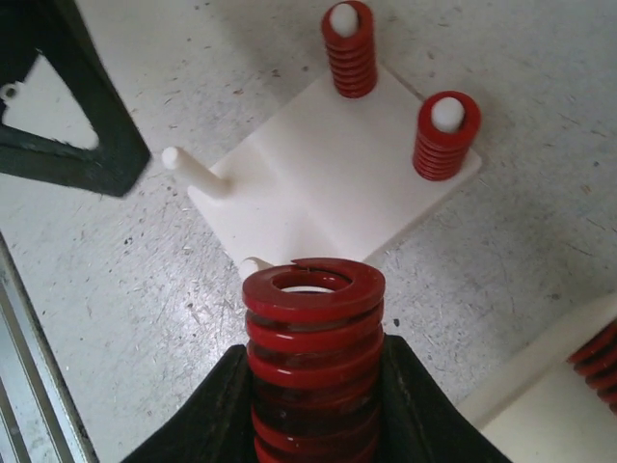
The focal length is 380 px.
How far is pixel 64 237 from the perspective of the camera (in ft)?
0.947

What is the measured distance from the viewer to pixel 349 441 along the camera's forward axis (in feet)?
0.249

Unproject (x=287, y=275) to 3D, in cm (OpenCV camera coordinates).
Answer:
(-0.5, 1.2, 9.7)

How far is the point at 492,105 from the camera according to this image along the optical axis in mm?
241

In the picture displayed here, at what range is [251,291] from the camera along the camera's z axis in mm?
84

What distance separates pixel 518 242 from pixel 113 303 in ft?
0.890

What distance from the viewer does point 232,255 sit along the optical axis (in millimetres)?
239

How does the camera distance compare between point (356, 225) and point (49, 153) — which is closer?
point (49, 153)

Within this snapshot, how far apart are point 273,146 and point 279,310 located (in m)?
0.192

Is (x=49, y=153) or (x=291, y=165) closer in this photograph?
(x=49, y=153)

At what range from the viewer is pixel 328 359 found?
76 millimetres

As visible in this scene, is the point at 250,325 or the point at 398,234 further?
the point at 398,234

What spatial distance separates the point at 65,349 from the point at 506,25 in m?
0.385

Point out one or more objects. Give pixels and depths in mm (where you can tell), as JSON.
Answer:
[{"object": "white peg plate", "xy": [327, 164], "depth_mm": 241}, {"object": "large red spring", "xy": [312, 334], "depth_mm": 75}, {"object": "bare peg", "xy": [253, 265]}]

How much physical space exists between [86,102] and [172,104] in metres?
0.200

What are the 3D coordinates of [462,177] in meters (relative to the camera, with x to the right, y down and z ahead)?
(0.093, -0.031, 0.222)

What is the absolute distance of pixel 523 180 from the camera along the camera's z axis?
22.6cm

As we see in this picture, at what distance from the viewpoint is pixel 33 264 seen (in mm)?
290
